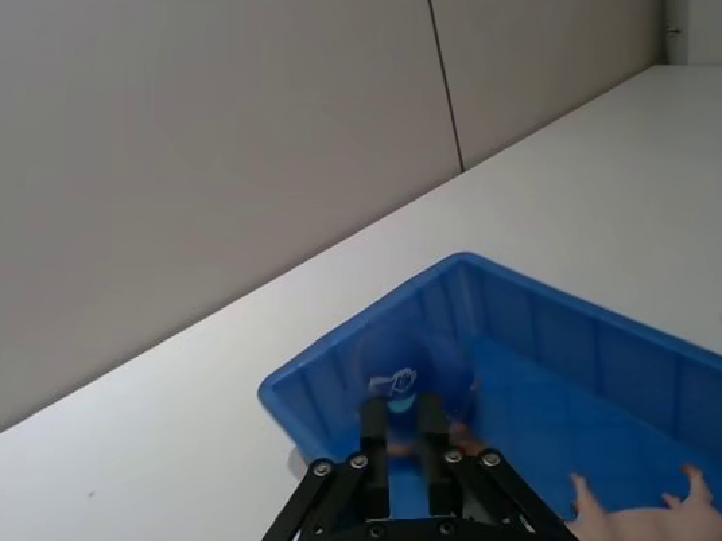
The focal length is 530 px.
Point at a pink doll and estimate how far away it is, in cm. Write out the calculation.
Location: (643, 528)
Edges: (578, 513), (721, 513)
Size in the image = 721 - 578 = 143 px
Real size ≈ 6.0 cm
Depth = focal length · real size / size in the image = 530 · 6.0 / 143 = 22.2 cm
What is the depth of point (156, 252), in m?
0.485
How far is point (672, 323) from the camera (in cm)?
36.1
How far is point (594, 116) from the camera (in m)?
0.715
